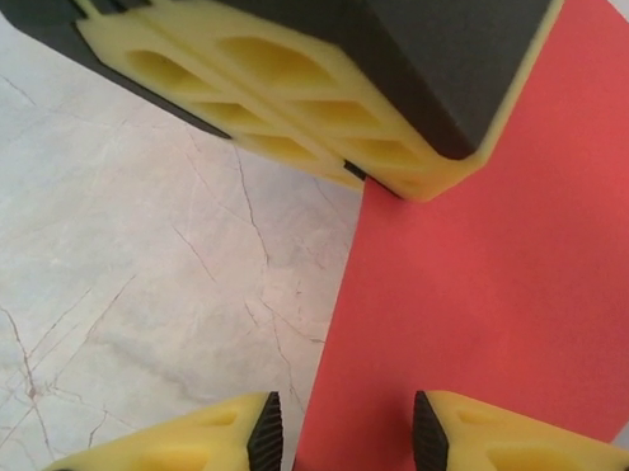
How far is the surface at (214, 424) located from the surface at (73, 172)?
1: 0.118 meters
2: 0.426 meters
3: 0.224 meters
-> 1
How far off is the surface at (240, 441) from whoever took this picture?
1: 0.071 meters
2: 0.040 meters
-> 1
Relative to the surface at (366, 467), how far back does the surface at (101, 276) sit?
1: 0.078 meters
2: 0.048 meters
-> 2
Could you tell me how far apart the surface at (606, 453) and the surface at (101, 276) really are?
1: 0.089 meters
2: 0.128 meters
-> 2
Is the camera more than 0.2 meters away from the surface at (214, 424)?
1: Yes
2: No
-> 2
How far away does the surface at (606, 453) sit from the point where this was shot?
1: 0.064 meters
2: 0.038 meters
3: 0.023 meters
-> 1
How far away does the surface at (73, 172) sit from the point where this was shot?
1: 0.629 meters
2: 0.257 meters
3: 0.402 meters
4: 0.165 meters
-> 4
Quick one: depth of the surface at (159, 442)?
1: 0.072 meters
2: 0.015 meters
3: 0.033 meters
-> 1
